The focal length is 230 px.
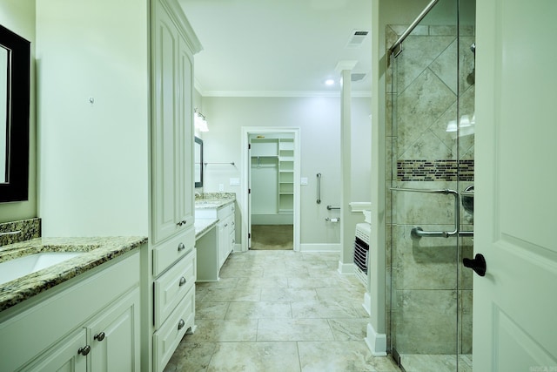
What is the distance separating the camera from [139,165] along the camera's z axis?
46.6 inches

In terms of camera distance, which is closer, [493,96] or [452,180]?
[493,96]

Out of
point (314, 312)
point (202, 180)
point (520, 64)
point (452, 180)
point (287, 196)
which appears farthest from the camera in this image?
point (287, 196)

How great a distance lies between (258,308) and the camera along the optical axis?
2.21 metres

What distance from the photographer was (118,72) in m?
1.18

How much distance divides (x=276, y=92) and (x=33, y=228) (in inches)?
140

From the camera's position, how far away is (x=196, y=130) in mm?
3713

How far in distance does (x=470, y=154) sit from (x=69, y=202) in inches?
92.4

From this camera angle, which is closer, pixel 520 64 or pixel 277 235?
pixel 520 64

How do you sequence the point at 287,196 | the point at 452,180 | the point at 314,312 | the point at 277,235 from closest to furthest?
the point at 452,180
the point at 314,312
the point at 277,235
the point at 287,196

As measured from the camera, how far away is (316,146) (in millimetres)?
4031

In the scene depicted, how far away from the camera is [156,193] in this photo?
1241 mm

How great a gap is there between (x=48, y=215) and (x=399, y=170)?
2.09 m

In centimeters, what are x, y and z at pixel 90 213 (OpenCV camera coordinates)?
(-98, 14, 121)

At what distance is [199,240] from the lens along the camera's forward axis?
2822 millimetres

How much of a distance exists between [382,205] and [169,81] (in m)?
1.58

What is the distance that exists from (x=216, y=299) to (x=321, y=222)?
7.26 feet

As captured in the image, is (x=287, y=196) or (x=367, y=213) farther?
(x=287, y=196)

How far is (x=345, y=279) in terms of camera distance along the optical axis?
114 inches

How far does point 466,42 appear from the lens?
4.52 feet

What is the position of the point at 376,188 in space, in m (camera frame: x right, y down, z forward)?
(0.68, 0.02, 1.62)

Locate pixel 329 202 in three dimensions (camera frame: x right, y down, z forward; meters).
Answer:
(0.88, 0.29, 4.03)

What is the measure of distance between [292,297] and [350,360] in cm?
92
